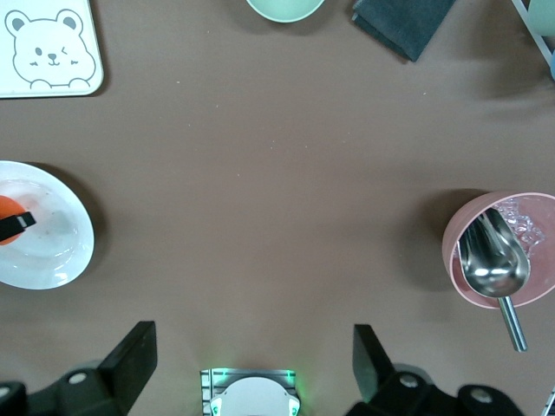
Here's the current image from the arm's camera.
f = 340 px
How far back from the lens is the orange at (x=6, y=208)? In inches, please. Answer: 19.8 inches
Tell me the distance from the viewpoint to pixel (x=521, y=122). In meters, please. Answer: 0.527 meters
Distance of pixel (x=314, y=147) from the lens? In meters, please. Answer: 0.535 meters
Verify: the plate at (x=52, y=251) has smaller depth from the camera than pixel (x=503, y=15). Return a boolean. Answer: false
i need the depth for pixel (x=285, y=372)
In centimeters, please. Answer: 69.8 centimeters
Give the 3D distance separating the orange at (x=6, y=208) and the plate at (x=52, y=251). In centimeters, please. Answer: 10.9 centimeters
